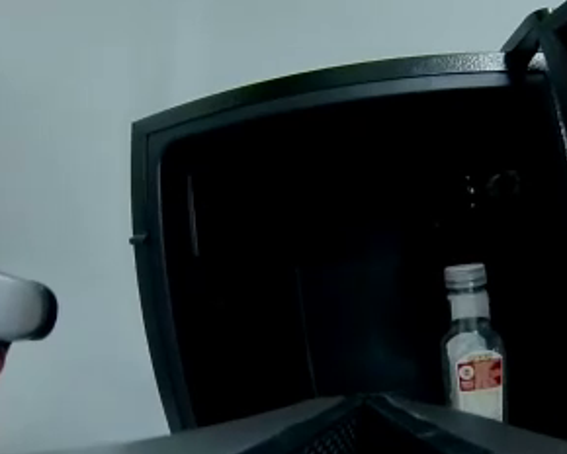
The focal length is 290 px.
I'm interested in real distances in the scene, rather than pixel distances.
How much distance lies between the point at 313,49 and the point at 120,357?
747 mm

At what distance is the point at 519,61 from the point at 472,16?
50.8 cm

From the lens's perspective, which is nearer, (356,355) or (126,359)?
(356,355)

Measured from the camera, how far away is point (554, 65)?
0.131 meters

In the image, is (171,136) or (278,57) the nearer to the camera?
(171,136)

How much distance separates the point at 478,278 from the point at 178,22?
851 mm

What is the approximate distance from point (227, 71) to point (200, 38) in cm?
13.6

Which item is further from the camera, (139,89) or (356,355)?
(139,89)

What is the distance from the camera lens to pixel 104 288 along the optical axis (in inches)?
22.96

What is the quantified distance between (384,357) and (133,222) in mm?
394

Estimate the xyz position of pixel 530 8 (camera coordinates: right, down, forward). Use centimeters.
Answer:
(51.4, -52.8, 44.2)

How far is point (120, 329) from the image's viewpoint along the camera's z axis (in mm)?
592

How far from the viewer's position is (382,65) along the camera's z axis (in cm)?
20.6

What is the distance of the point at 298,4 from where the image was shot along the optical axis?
619 millimetres

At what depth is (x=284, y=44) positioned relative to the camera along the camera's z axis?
617 millimetres

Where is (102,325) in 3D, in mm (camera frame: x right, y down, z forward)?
(-366, 183, 556)

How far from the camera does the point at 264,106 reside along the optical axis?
0.764 ft

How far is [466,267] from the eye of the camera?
0.229m

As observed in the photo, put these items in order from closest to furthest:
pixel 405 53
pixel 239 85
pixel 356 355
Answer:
pixel 356 355
pixel 405 53
pixel 239 85

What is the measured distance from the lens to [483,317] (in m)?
0.217

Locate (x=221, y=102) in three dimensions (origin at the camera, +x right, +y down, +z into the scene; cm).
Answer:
(-5.4, -10.2, 24.6)

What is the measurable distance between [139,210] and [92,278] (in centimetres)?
40.8

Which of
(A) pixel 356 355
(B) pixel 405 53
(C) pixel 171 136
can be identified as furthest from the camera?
(B) pixel 405 53
